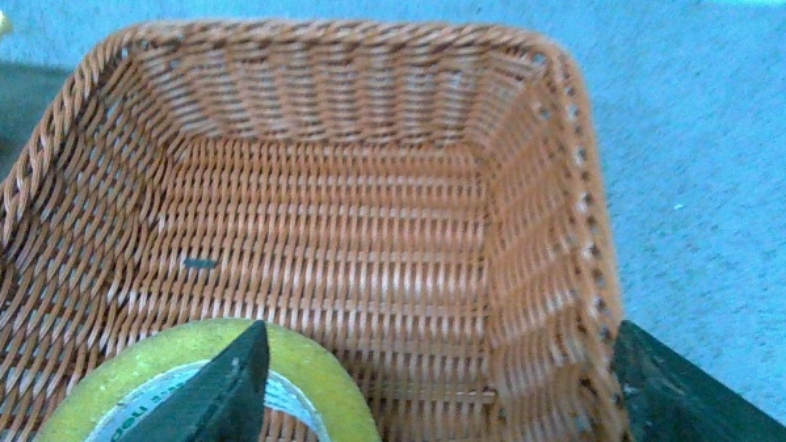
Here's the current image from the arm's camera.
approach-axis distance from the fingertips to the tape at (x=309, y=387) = 4.4 cm
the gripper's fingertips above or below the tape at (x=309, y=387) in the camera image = above
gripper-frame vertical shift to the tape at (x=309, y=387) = down: 6.3 cm
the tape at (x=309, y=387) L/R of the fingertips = left
